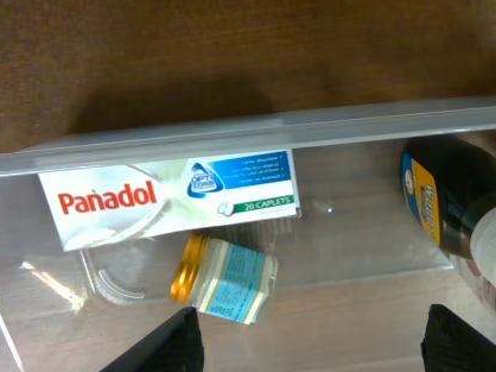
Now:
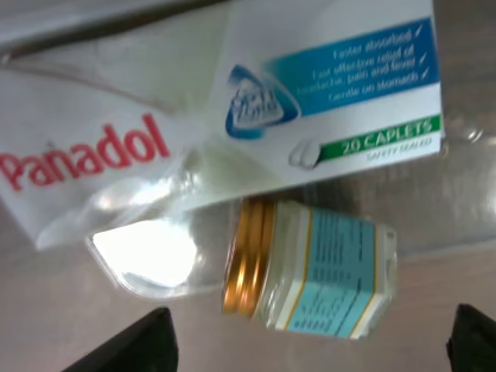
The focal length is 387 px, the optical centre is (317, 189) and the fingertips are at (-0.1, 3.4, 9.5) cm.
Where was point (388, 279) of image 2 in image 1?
[269, 289]
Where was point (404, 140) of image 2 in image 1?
[276, 206]
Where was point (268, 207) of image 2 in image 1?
[205, 239]
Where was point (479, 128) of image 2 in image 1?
[330, 208]
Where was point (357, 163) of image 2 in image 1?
[253, 216]
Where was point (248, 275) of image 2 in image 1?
[187, 276]
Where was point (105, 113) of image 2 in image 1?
[127, 178]
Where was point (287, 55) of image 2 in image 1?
[220, 160]
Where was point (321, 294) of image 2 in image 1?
[228, 288]
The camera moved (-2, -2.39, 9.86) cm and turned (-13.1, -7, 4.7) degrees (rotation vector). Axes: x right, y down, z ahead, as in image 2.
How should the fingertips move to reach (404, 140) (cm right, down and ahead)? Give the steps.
Match in image 1: (276, 206)
Lens distortion: small
With the camera's turn undone = (276, 206) rotated by (13.1, 7, -4.7) degrees = (321, 118)
Disparity in x = 321 - 404 = -83 px
Pixels from centre = 321 - 317 = 4 px
Depth = (focal length × move right - pixels from centre × move ahead) / disparity = (387 × (-2) - 4 × 9.86) / (-83) = (-774 - 39.44) / (-83) = -813.44 / (-83) = 9.8 cm
Right of the camera = (x - centre x) × depth / focal length = (404 - 317) × 9.8 / 387 = 2.2 cm
Down from the camera = (y - centre y) × depth / focal length = (140 - 189) × 9.8 / 387 = -1.2 cm
From the fingertips = (right, down, depth) - fingertips = (2.2, -1.2, 9.8) - (-0.1, 3.4, 9.5) = (2.3, -4.6, 0.3) cm
If I closed now, would that point be between the fingertips? no
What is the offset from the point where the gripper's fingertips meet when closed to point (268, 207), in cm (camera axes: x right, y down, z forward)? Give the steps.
Match in image 1: (205, 239)
Lens distortion: small
With the camera's turn undone = (205, 239) rotated by (13.1, 7, -4.7) degrees = (256, 157)
Disparity in y = 157 - 207 = -50 px
Pixels from centre = 157 - 189 = -32 px
Depth = (focal length × move down - pixels from centre × move ahead) / disparity = (387 × (-2.39) - (-32) × 9.86) / (-50) = (-924.93 - (-315.52)) / (-50) = -609.41 / (-50) = 12.2 cm
Right of the camera = (x - centre x) × depth / focal length = (268 - 317) × 12.2 / 387 = -1.5 cm
Down from the camera = (y - centre y) × depth / focal length = (207 - 189) × 12.2 / 387 = 0.6 cm
From the fingertips = (right, down, depth) - fingertips = (-1.5, 0.6, 12.2) - (-0.1, 3.4, 9.5) = (-1.4, -2.8, 2.7) cm
If I closed now, would that point be between the fingertips? no
